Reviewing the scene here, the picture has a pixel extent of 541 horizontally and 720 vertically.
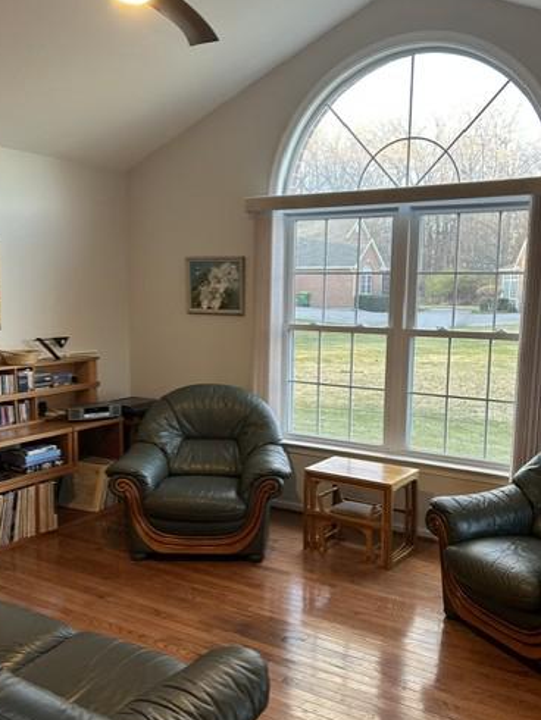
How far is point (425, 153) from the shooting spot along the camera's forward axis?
178 inches

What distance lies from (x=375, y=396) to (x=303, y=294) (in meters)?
0.95

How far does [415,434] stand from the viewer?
474 centimetres

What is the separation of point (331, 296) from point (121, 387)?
204 cm

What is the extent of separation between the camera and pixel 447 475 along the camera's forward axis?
14.7ft

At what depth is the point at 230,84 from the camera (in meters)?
4.94

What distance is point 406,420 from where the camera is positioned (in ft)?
15.6

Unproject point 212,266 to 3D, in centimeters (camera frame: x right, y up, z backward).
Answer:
(-46, 73, -532)

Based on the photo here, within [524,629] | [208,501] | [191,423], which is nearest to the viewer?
[524,629]

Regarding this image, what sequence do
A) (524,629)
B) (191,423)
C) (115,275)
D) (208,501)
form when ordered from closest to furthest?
(524,629)
(208,501)
(191,423)
(115,275)

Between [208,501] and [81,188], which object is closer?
[208,501]

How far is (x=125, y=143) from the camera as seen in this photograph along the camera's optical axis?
525 cm

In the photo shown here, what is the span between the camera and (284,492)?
5143mm

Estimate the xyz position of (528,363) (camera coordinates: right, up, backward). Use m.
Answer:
(1.56, -0.02, -4.02)

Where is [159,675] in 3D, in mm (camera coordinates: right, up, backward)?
(-356, -1013, -2122)

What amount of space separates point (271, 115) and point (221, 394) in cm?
209

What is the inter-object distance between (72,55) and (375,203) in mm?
2055

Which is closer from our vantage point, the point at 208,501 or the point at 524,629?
the point at 524,629

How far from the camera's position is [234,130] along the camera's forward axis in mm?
5154

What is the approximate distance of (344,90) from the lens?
4.81 metres

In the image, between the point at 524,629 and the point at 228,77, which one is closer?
the point at 524,629

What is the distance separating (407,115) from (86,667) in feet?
12.8

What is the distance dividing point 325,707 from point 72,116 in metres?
3.96
